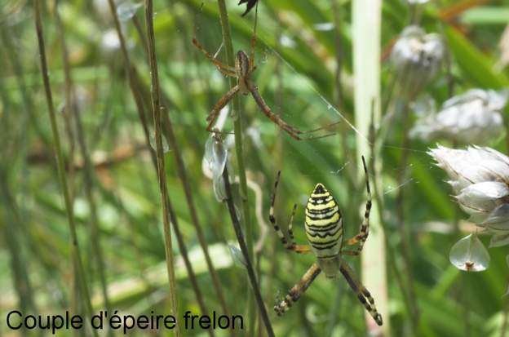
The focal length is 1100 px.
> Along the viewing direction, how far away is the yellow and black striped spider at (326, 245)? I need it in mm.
161mm
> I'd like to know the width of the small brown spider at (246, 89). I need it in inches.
0.6in
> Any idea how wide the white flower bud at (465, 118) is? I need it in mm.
11mm
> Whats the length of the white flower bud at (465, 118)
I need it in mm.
21mm
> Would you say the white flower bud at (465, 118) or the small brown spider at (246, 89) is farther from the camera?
the white flower bud
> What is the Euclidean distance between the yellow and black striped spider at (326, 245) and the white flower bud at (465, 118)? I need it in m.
0.081m
